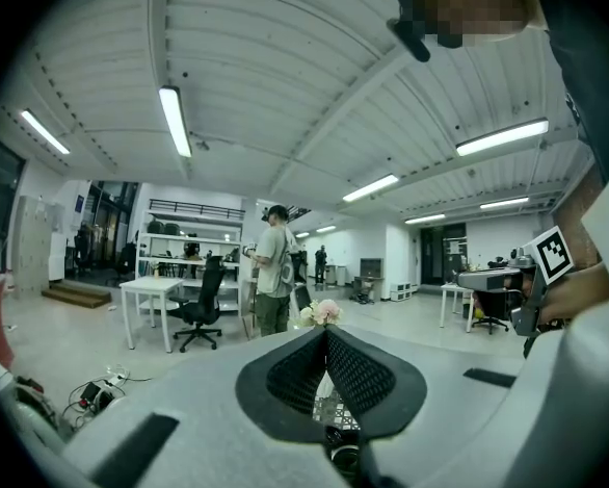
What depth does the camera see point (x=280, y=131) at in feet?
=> Approximately 6.4 feet.
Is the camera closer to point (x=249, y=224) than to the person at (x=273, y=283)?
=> Nope
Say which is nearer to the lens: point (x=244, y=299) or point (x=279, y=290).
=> It looks like point (x=279, y=290) is nearer.
